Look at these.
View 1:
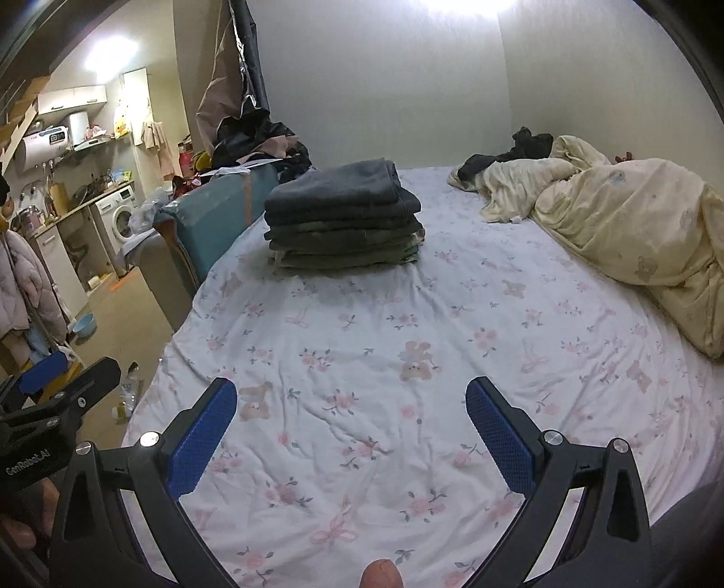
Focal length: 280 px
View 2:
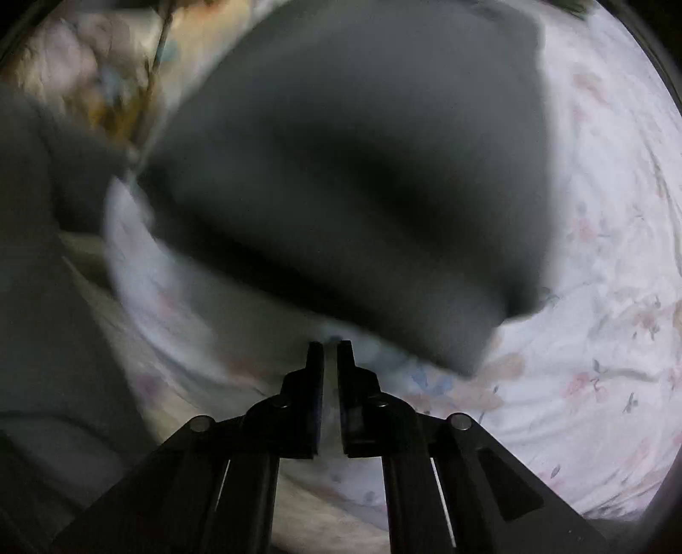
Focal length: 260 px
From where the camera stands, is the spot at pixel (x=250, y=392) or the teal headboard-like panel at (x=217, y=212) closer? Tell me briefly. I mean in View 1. The spot at pixel (x=250, y=392), it seems.
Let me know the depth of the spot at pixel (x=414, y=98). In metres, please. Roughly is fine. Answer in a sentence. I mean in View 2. The camera is 0.13 m from the spot at pixel (x=414, y=98).
